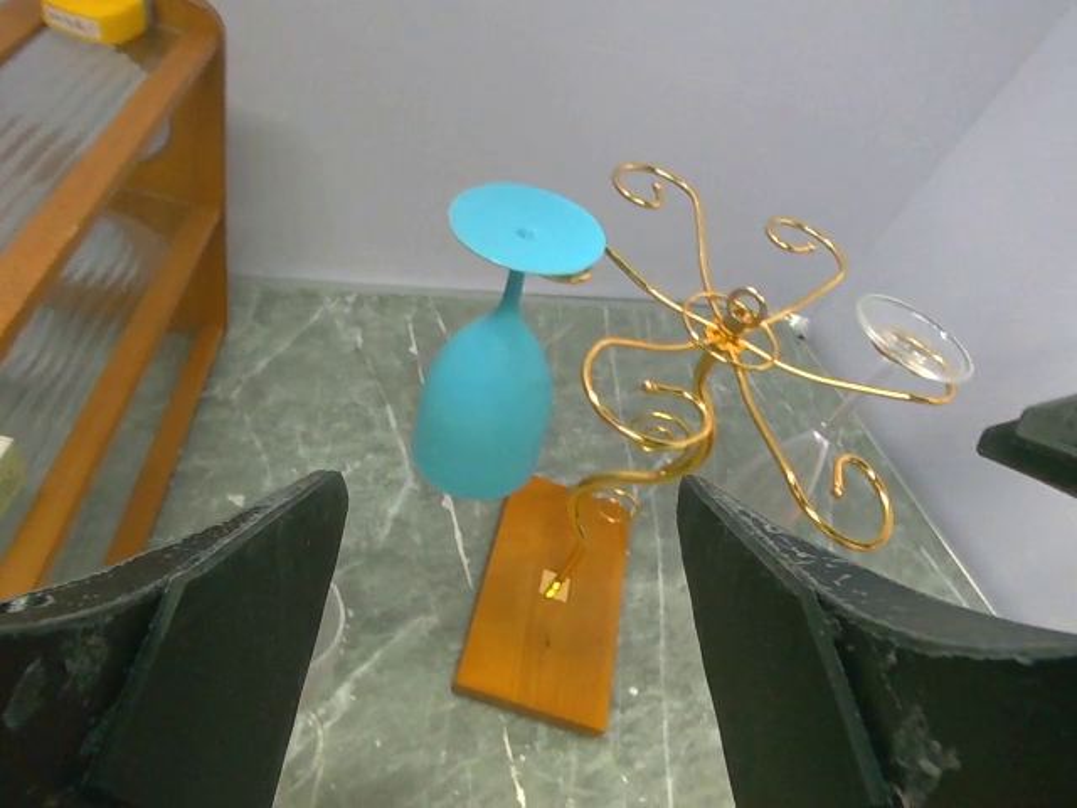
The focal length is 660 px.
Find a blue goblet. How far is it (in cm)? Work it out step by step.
Pixel: (488, 391)
Edges: (484, 497), (533, 189)
Size in the image = sqrt((533 - 484)**2 + (497 - 189)**2) = 312 px
Real size ~ 17.9 cm
Depth = focal length * real size / size in the image = 660 * 17.9 / 312 = 37.9 cm
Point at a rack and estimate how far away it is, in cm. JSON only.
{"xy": [113, 268], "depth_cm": 46.7}
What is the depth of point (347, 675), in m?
0.479
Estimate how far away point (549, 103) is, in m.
0.658
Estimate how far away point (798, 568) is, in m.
0.093
